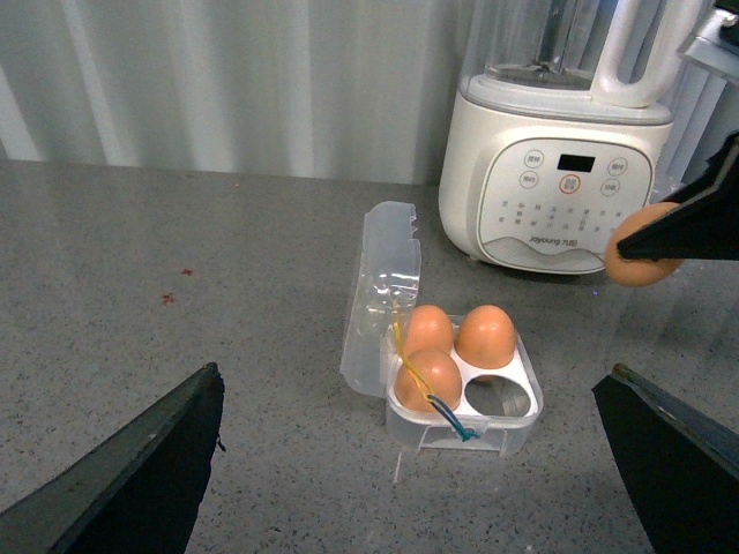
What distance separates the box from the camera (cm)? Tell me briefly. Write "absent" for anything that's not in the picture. Estimated at 30.6 centimeters.
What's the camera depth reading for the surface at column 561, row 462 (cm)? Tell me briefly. 29.0 centimeters or so.
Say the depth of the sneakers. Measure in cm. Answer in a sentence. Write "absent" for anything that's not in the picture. absent
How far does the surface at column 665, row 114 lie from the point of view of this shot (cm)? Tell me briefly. Approximately 40.7 centimeters.
